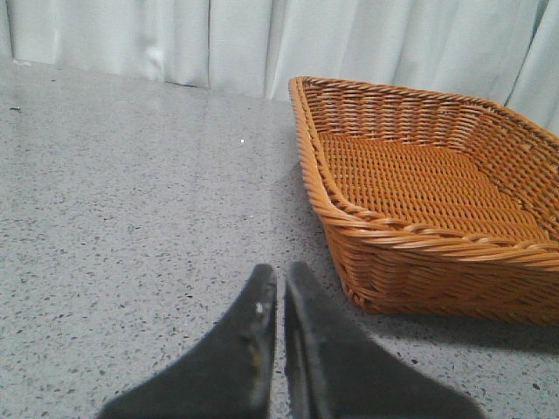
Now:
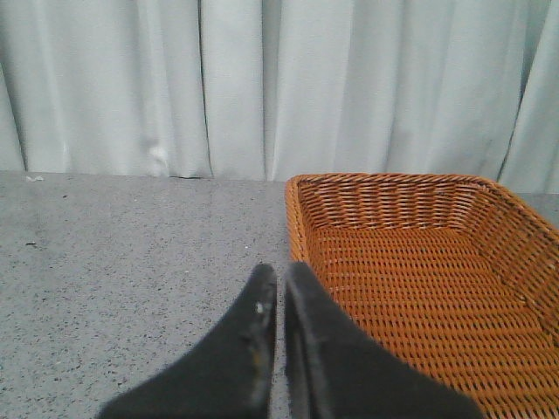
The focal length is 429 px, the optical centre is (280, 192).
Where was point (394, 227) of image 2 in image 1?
[394, 141]
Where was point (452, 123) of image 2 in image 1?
[461, 53]
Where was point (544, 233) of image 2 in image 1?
[549, 142]
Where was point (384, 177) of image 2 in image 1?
[390, 89]
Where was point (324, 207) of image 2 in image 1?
[325, 112]
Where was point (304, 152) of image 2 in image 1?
[307, 70]
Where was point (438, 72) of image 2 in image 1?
out of view
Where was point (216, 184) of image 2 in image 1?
[212, 96]
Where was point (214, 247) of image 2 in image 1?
[209, 138]
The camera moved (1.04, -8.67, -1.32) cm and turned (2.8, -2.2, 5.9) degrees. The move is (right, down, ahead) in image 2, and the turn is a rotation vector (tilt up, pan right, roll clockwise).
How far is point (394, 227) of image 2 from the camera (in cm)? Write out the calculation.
Same point in image 1: (394, 141)
Lens distortion: small
Corrected for the turn = (394, 141) rotated by (-2.8, 2.2, -5.9) degrees = (406, 149)
Parallax in y = 149 - 227 = -78 px
Pixels from centre = 149 - 192 = -43 px
Depth = (focal length * move down - pixels from centre * move ahead) / parallax = (429 * (-8.67) - (-43) * (-1.32)) / (-78) = (-3719.43 - 56.76) / (-78) = -3776.19 / (-78) = 48.4 cm
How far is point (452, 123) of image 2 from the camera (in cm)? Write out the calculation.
Same point in image 1: (461, 53)
Lens distortion: small
Corrected for the turn = (461, 53) rotated by (-2.8, 2.2, -5.9) degrees = (463, 55)
Parallax in y = 55 - 123 = -68 px
Pixels from centre = 55 - 192 = -137 px
Depth = (focal length * move down - pixels from centre * move ahead) / parallax = (429 * (-8.67) - (-137) * (-1.32)) / (-68) = (-3719.43 - 180.84) / (-68) = -3900.27 / (-68) = 57.4 cm
